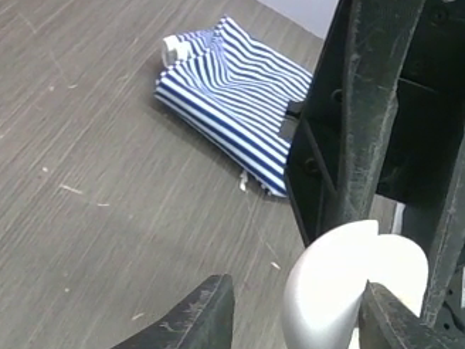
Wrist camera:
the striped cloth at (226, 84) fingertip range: 42.9 cm.
